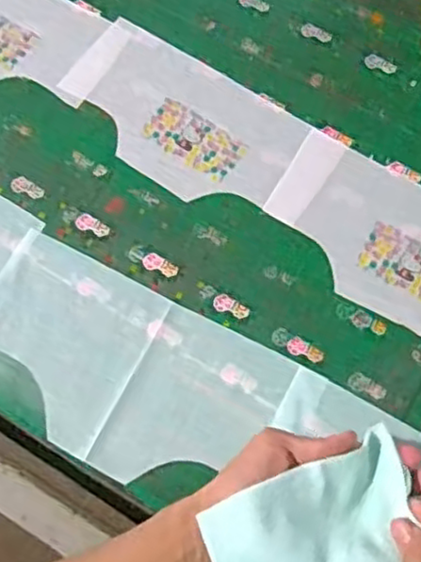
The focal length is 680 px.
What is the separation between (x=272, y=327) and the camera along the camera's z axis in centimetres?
61.5

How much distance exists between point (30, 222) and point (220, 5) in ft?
1.009

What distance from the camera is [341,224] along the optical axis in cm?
63.6

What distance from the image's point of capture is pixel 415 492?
0.473 metres

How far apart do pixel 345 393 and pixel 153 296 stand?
191mm

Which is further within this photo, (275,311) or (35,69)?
(35,69)

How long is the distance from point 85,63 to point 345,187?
11.67 inches

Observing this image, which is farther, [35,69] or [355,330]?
[35,69]

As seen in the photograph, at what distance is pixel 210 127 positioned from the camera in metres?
0.670

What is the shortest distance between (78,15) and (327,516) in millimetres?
542

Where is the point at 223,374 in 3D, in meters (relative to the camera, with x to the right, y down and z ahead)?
(0.012, 0.081, 0.601)

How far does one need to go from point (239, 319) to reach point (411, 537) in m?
0.238

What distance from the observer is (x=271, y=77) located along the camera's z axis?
2.244 ft

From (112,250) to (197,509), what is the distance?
266 millimetres

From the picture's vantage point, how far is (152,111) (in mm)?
677

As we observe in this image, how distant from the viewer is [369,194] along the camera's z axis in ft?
2.106

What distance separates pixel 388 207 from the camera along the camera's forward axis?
637mm

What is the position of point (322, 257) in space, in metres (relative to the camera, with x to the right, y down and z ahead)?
(0.105, -0.022, 0.629)

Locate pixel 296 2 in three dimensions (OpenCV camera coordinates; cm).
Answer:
(9.3, -30.1, 70.8)

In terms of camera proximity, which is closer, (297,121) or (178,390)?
(178,390)

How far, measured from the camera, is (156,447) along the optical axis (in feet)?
1.940
